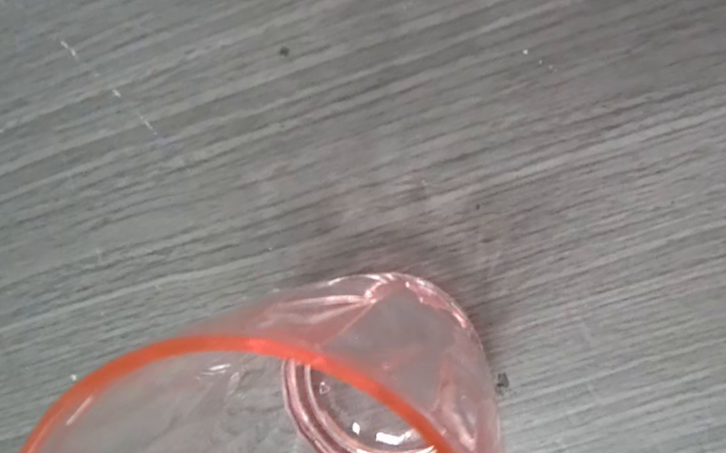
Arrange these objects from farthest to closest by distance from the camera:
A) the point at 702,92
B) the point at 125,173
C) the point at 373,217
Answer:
the point at 125,173
the point at 373,217
the point at 702,92

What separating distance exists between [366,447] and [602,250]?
0.094 metres

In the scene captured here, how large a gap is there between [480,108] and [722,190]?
73 mm

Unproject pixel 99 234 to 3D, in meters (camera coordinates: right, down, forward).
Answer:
(-0.078, 0.003, 0.203)

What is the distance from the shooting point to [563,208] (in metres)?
0.157

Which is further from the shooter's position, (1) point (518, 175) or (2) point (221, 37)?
(2) point (221, 37)

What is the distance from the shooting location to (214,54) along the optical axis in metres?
0.183

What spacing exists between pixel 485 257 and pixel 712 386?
0.079 meters

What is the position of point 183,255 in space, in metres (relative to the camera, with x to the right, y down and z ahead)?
(-0.052, 0.009, 0.195)

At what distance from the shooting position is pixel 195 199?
0.628 ft

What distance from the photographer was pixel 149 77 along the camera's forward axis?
190 millimetres

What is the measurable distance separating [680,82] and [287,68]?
0.113m

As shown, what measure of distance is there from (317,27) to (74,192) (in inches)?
3.60

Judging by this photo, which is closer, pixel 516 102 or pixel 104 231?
pixel 516 102

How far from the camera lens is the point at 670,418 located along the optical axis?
155 millimetres

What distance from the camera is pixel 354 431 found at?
18.2 cm

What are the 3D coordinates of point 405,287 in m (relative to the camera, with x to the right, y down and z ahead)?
(0.014, 0.018, 0.174)

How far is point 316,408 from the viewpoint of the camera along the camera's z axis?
0.184 m

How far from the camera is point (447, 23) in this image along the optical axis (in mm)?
161

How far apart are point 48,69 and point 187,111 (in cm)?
4.4

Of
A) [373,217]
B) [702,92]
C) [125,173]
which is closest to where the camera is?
[702,92]

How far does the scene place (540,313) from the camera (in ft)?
0.536

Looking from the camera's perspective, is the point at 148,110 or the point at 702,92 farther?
the point at 148,110
